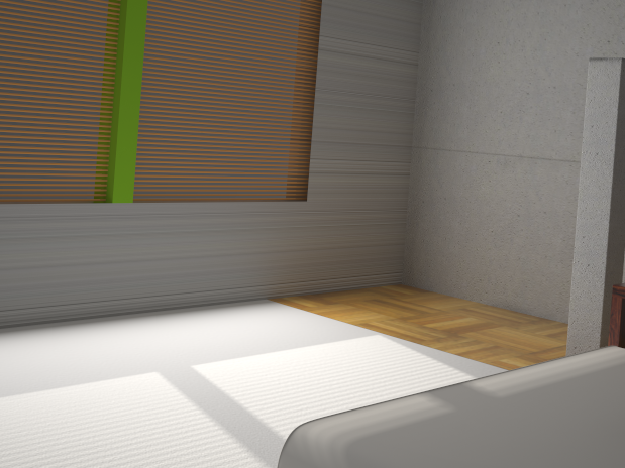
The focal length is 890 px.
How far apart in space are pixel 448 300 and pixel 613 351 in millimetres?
3554

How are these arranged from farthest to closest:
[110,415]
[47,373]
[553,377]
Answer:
1. [47,373]
2. [110,415]
3. [553,377]

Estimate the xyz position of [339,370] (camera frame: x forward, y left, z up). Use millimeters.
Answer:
(4526, -138, -671)

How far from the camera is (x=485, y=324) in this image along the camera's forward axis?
5838mm

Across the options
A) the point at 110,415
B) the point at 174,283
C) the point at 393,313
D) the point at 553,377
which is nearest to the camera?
the point at 553,377

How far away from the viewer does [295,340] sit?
5079 mm

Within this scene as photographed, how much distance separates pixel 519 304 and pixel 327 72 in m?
2.12

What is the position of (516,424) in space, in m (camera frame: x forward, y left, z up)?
(2.21, -0.50, -0.46)

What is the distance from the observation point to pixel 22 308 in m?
4.98

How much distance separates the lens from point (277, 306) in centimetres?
597

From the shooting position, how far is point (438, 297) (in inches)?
263

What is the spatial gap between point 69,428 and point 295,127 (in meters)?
3.37

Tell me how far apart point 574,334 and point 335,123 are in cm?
235

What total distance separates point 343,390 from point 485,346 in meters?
1.35

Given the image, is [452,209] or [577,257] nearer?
[577,257]

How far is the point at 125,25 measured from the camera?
5.12 meters

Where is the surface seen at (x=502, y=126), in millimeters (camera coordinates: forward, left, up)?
(6343, -1370, 772)

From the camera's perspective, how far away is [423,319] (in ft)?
19.3

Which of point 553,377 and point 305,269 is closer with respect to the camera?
point 553,377

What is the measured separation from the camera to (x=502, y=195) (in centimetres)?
637

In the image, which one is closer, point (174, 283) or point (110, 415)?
point (110, 415)

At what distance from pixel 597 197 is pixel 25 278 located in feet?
10.3

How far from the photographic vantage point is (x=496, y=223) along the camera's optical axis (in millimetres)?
6419
